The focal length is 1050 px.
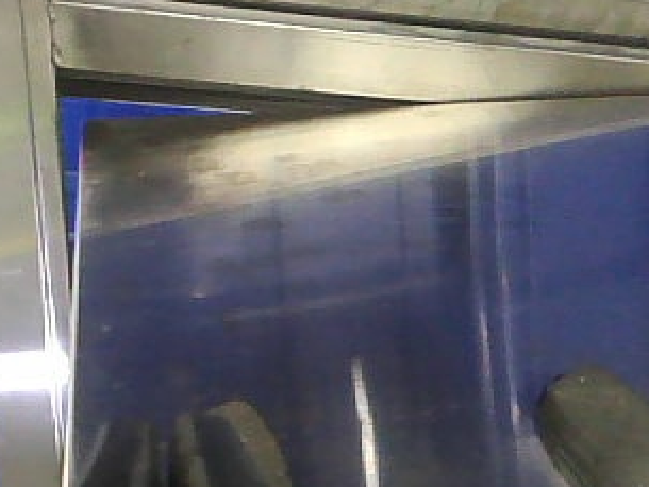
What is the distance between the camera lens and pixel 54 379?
686 millimetres

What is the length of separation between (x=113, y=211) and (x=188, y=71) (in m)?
0.14

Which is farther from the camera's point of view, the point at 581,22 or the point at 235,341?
the point at 581,22

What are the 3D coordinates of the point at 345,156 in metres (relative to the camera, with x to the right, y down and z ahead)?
(0.011, -0.048, 0.581)

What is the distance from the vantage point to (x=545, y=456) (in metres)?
0.36

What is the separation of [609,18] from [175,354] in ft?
1.42

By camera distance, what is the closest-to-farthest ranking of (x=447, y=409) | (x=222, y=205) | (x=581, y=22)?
(x=447, y=409), (x=222, y=205), (x=581, y=22)

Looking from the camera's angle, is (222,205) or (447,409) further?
(222,205)

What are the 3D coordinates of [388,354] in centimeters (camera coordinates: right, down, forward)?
(2.4, 4.2, 41.2)

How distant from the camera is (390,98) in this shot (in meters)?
0.66

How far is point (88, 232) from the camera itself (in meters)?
0.49

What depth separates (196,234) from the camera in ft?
1.62

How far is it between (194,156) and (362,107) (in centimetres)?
12.8

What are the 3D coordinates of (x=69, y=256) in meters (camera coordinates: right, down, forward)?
(-0.162, 0.008, 0.654)

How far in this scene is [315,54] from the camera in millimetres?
638

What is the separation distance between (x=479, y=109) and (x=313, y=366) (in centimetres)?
29.2

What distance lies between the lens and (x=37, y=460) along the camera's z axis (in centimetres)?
72.1

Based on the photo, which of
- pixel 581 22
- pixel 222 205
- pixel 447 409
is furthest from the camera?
pixel 581 22

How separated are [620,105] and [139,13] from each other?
0.29 metres

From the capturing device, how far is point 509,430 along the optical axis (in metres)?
0.38

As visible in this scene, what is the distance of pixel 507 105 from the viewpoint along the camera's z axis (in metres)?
0.66

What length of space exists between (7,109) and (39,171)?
0.146 ft
